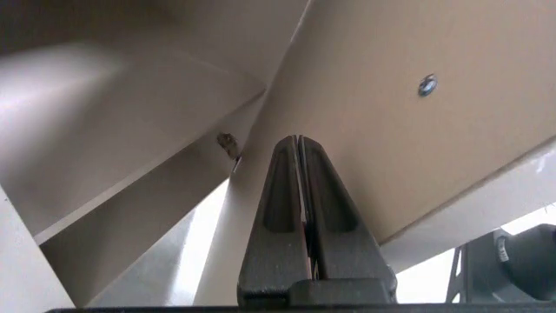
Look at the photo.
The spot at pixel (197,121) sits 396 mm from the camera.
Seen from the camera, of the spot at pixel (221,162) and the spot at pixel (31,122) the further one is the spot at pixel (221,162).
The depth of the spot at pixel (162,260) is 628 mm.
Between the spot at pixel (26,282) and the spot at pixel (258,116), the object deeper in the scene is the spot at pixel (258,116).
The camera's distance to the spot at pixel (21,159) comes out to 280 mm.
